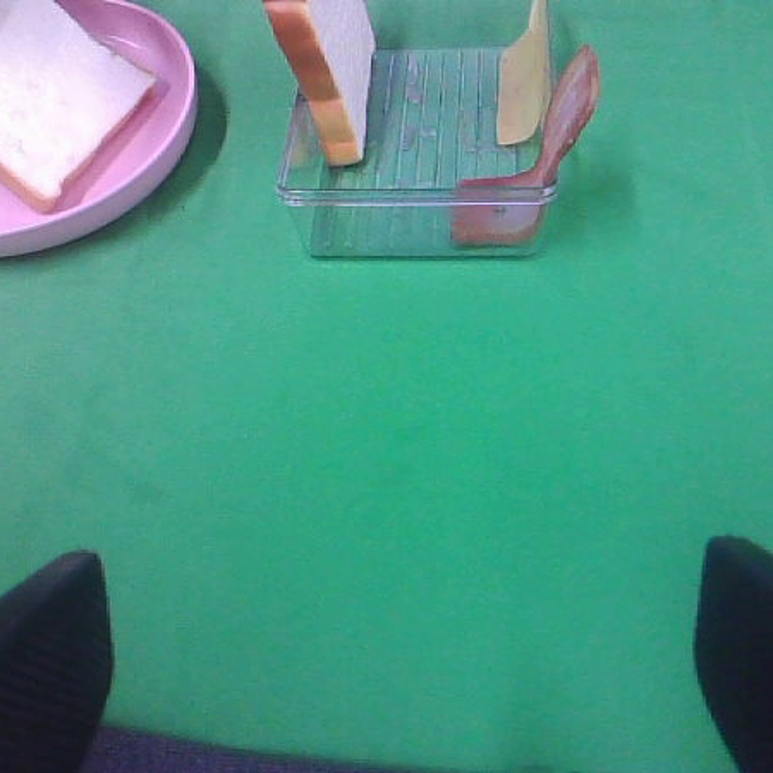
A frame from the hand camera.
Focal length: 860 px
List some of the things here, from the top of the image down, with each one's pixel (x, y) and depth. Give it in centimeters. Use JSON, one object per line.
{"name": "bread slice", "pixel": [330, 45], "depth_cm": 42.6}
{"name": "beige wooden utensil", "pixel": [524, 91], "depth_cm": 47.8}
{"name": "clear plastic basket", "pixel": [432, 124], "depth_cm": 48.5}
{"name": "red spoon", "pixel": [480, 220], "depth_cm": 40.3}

